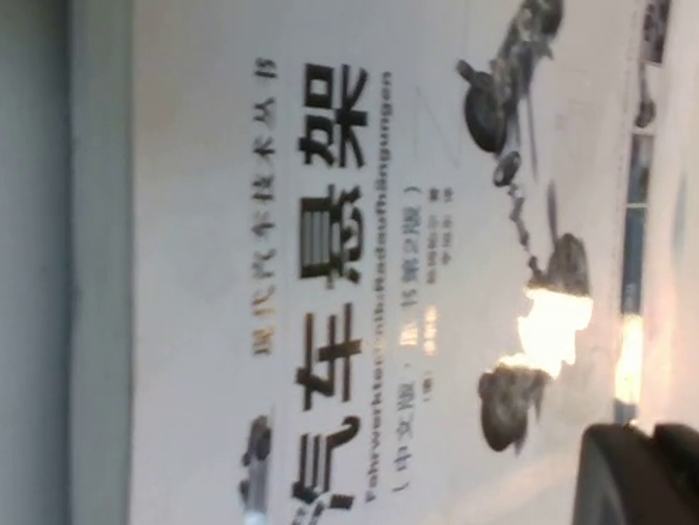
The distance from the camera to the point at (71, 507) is 168 millimetres.
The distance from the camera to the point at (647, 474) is 95 millimetres.
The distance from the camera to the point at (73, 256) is 167 millimetres.
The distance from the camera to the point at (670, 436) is 108 millimetres.
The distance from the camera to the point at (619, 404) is 392 millimetres.
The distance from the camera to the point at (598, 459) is 105 millimetres.
